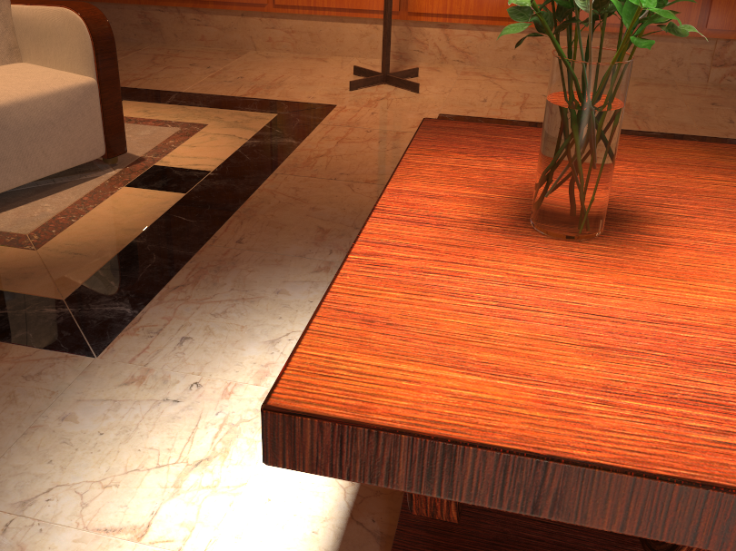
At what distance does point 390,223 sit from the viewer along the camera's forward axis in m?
1.35

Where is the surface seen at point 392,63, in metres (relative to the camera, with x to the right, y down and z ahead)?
(0.14, -1.25, 4.72)

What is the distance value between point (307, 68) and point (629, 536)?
362cm

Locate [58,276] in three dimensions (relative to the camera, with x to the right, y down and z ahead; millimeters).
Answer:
(-885, 3, 2265)

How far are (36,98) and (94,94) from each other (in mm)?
250

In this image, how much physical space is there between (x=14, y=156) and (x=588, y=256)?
209cm

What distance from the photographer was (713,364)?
1.01 m

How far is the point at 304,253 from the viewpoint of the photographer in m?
2.44

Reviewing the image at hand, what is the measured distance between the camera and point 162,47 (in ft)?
16.3

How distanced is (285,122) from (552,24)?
2.54 m

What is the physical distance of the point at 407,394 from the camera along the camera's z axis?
93 centimetres

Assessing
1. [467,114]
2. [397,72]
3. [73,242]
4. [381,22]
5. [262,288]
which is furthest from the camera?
[381,22]

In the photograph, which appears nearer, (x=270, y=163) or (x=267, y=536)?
(x=267, y=536)

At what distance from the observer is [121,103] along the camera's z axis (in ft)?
9.83

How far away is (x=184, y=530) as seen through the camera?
1441 mm

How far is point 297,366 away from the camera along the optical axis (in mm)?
970

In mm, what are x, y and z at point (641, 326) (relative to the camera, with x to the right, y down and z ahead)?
(360, 67, 1083)

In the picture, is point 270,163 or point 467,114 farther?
point 467,114

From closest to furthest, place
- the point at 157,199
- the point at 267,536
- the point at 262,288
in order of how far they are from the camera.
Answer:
the point at 267,536
the point at 262,288
the point at 157,199

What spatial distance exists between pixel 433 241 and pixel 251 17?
3953 mm

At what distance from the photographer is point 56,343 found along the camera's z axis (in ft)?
6.42

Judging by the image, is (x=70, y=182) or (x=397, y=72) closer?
(x=70, y=182)

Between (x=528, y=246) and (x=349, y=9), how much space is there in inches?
147
